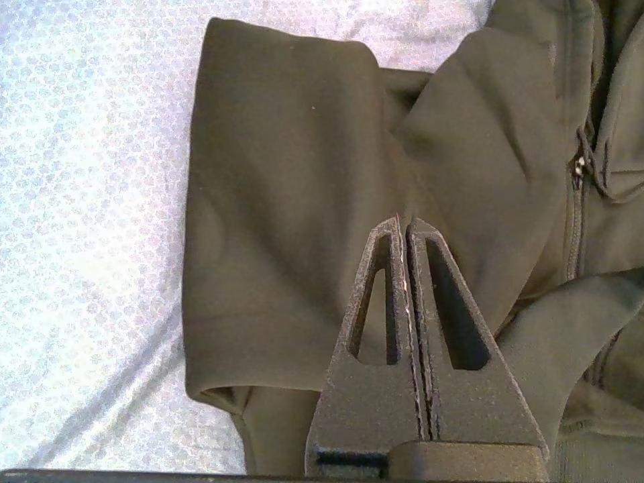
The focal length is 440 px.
Q1. Looking at this photo, what's the depth of the spot at x=108, y=109? Reply in plain English.
A1. Seen from the camera, the spot at x=108, y=109 lies at a depth of 29.2 centimetres.

Q2. The spot at x=292, y=424 closer than the spot at x=176, y=94? Reply YES or NO.
A2. YES

Q3. Guess how far the spot at x=545, y=77 is from the lens. Reply in plain English.
A3. The camera's distance to the spot at x=545, y=77 comes out to 29.1 centimetres.

